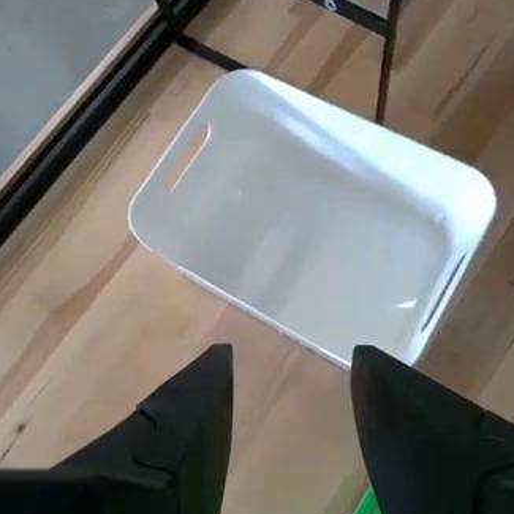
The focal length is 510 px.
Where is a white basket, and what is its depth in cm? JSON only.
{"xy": [310, 215], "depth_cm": 39.3}
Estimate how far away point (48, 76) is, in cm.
158.1
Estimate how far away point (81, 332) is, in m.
0.39
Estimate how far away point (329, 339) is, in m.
0.37
